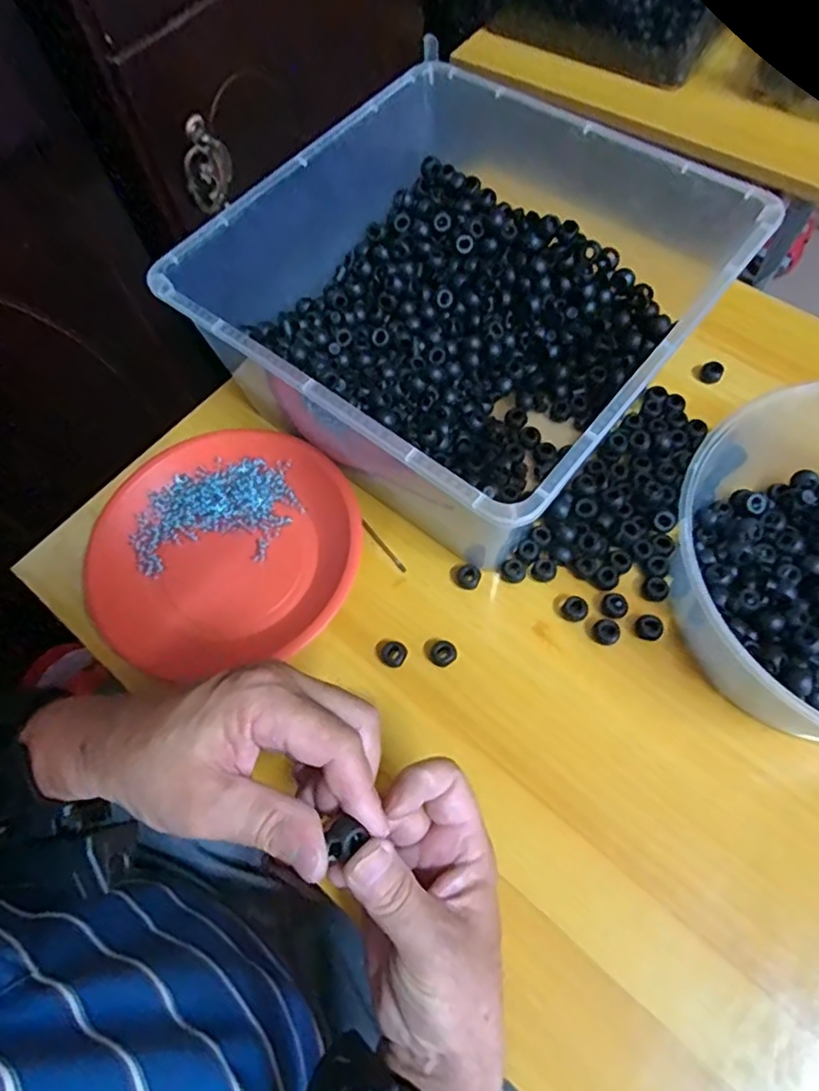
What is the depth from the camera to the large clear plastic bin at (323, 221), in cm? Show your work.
Edge pixels: (659, 147), (373, 497)
Actual size parallel to the image plane: about 32.9 cm
Size in the image = sqrt((659 - 373)^2 + (497 - 147)^2) = 452 px
Focal length: about 610 px
Distance from the camera = focal length * actual size / size in the image = 610 * 32.9 / 452 = 44.4 cm
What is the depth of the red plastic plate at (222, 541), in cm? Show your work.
Edge pixels: (84, 557), (360, 557)
Actual size parallel to the image plane: about 20.4 cm
Size in the image = 360 - 84 = 276 px
Distance from the camera = focal length * actual size / size in the image = 610 * 20.4 / 276 = 45.1 cm
